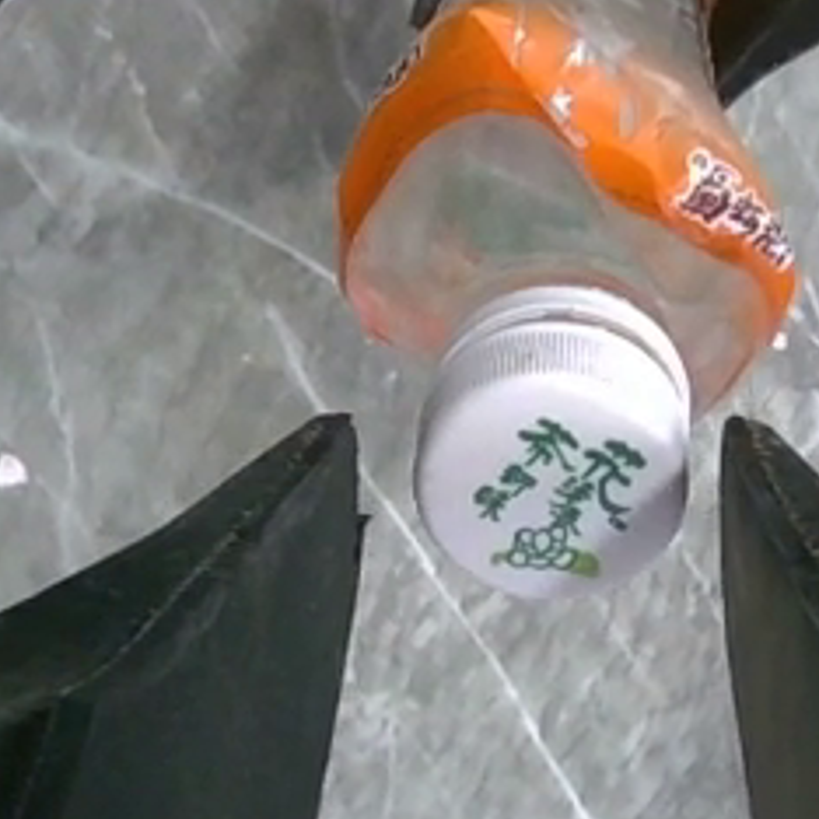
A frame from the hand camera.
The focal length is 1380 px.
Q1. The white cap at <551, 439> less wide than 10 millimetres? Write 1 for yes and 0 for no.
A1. 0

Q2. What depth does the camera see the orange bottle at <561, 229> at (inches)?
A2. 7

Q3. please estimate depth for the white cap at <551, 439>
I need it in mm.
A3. 144

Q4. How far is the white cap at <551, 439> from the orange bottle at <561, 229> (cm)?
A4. 4

